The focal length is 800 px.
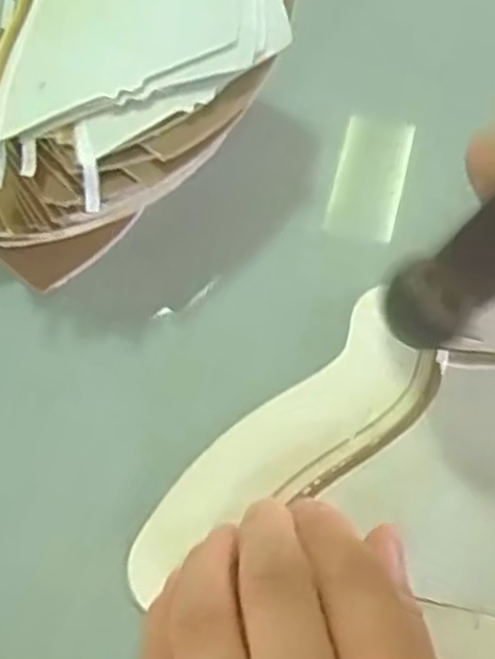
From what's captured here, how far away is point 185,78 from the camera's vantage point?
0.237m

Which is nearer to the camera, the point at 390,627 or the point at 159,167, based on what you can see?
the point at 390,627

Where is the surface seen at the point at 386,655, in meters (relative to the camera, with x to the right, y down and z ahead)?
(0.032, 0.075, 0.182)

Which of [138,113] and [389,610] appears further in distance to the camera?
[138,113]

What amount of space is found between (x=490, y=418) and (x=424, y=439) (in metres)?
0.023

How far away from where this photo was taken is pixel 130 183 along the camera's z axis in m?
0.238

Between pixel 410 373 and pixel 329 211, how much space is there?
0.067 meters

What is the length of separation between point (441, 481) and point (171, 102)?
0.464ft

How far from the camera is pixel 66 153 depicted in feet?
0.766

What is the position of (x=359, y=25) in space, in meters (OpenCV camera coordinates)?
(0.046, -0.124, 0.322)

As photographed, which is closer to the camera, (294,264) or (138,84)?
(138,84)

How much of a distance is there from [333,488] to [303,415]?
0.082 ft

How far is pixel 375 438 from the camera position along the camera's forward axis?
0.822ft

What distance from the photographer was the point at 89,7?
24.2 cm

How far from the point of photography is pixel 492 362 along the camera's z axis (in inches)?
10.19

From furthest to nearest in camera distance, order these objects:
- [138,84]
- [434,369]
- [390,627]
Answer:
[434,369] → [138,84] → [390,627]

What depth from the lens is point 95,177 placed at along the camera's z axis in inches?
9.15

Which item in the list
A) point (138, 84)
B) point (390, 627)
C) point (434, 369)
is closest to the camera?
point (390, 627)

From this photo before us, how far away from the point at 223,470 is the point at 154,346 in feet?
0.162

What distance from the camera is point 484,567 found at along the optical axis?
0.771ft

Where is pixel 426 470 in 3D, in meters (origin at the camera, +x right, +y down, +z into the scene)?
(0.056, 0.044, 0.247)

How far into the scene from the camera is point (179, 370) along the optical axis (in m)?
0.264

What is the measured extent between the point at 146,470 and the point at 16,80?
0.124 metres
